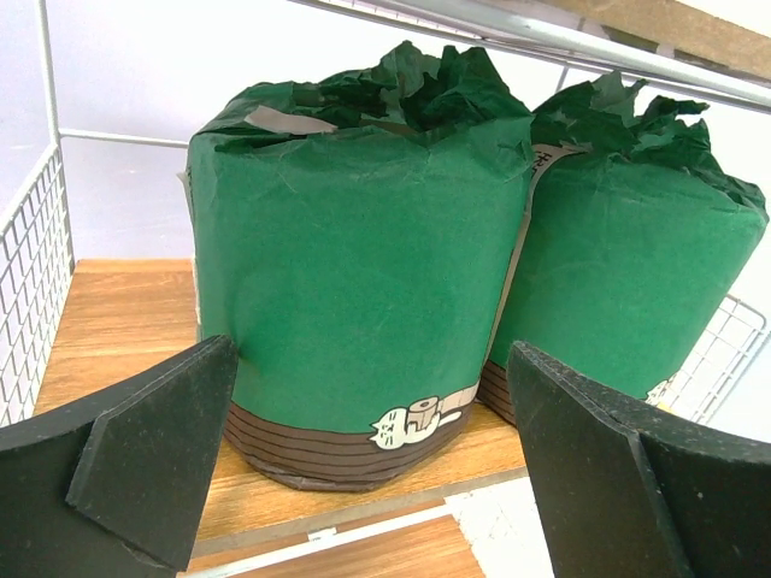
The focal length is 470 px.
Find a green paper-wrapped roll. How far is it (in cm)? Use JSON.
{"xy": [357, 198], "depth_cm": 12.0}
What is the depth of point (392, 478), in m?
0.17
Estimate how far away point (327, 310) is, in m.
0.13
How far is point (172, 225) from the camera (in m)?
0.35
